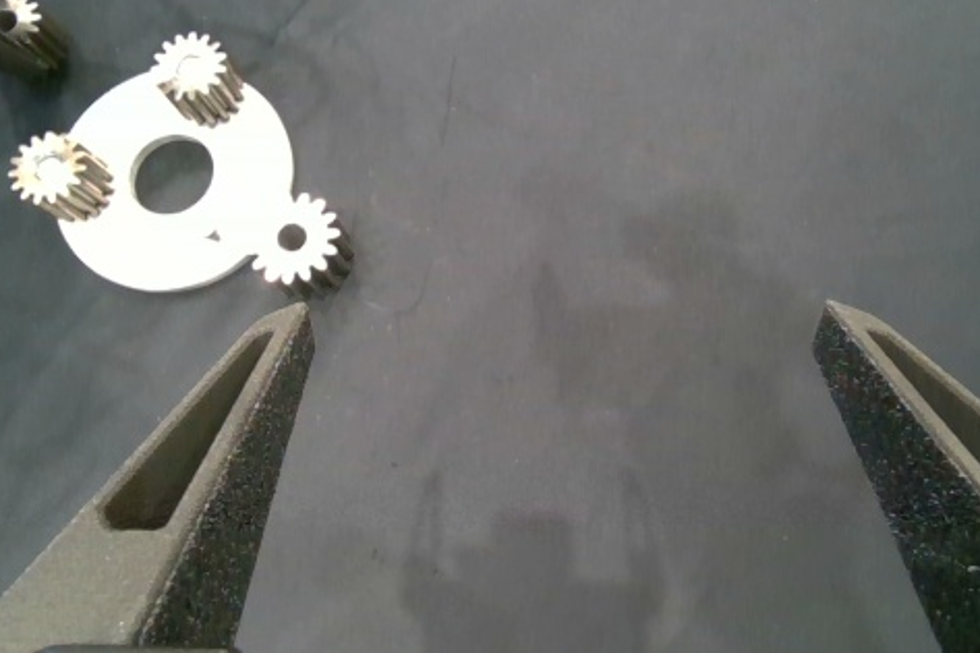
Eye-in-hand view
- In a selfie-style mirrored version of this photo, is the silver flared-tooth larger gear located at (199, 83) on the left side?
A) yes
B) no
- B)
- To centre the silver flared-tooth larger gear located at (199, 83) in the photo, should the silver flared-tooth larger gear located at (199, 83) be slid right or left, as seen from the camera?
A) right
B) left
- A)
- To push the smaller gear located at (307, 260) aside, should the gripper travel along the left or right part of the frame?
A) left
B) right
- A)
